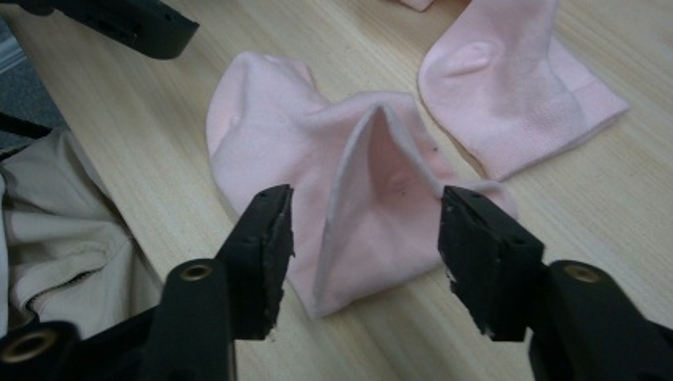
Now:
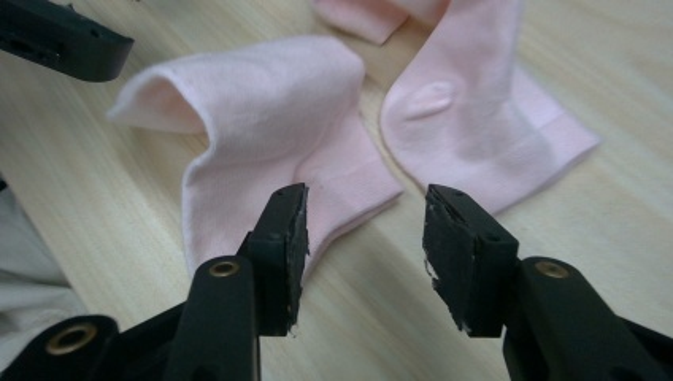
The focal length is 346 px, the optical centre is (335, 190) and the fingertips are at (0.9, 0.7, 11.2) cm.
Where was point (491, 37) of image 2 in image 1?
out of view
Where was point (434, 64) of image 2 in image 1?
[474, 26]
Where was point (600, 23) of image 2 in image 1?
[636, 1]
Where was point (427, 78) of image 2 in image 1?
[467, 39]
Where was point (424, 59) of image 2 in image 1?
[465, 22]
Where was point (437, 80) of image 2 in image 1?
[476, 41]
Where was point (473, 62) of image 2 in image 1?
[514, 23]
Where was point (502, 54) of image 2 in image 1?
[544, 12]
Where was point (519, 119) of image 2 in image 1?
[555, 78]
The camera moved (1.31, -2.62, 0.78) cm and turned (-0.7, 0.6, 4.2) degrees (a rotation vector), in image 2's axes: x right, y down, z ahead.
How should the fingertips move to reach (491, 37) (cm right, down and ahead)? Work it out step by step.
In image 1: out of view, so can't triangulate
Depth by eye ≈ 11.9 cm
Right of the camera = (x - centre x) * depth / focal length = (491 - 335) * 11.9 / 346 = 5.4 cm
Down from the camera = (y - centre y) * depth / focal length = (37 - 190) * 11.9 / 346 = -5.3 cm
Offset = (right, down, depth) - fingertips = (5.4, -5.3, 11.9) - (0.9, 0.7, 11.2) = (4.5, -6.0, 0.7) cm
Would closing now pinch that exact spot? no
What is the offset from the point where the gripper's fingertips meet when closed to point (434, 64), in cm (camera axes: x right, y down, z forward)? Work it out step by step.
In image 1: (474, 26)
Lens distortion: small
Corrected for the turn = (474, 26) rotated by (0.7, -0.6, -4.2) degrees = (458, 12)
Disparity in y = 12 - 64 = -52 px
Pixels from centre = 12 - 190 = -178 px
Depth = (focal length * move down - pixels from centre * move ahead) / disparity = (346 * (-2.62) - (-178) * 0.78) / (-52) = (-906.52 - (-138.84)) / (-52) = -767.68 / (-52) = 14.8 cm
Right of the camera = (x - centre x) * depth / focal length = (434 - 335) * 14.8 / 346 = 4.2 cm
Down from the camera = (y - centre y) * depth / focal length = (64 - 190) * 14.8 / 346 = -5.4 cm
Offset = (right, down, depth) - fingertips = (4.2, -5.4, 14.8) - (0.9, 0.7, 11.2) = (3.3, -6.1, 3.6) cm
Would closing now pinch that exact spot? no
